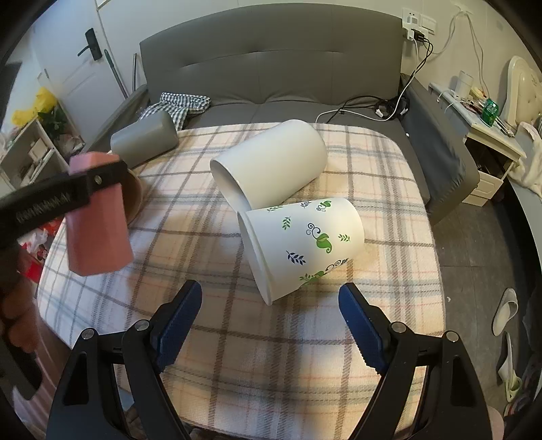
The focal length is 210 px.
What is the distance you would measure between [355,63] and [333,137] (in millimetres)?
608

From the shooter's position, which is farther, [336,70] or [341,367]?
[336,70]

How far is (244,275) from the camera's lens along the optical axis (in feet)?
0.59

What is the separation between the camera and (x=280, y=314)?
159 millimetres

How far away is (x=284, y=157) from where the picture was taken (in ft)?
0.56

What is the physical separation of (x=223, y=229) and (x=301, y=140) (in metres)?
0.12

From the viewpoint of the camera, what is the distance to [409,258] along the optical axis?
0.17 meters

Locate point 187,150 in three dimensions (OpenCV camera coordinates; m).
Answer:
(-0.130, -0.120, 0.293)

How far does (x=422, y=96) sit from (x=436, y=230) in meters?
0.56

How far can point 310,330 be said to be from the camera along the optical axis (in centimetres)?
14.9

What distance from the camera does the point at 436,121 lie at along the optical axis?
421 millimetres

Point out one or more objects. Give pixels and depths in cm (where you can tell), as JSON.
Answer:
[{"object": "plain white cup", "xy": [271, 162], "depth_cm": 16.7}, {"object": "pink cup", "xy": [98, 234]}]

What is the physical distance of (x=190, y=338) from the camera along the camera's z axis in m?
0.15

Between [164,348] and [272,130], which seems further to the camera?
[272,130]

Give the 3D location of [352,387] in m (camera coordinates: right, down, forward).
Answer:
(0.063, 0.125, 0.118)

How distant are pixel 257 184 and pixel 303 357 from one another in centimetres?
14.1

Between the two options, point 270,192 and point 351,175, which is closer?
point 270,192

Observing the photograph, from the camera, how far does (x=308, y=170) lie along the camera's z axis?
0.19 m
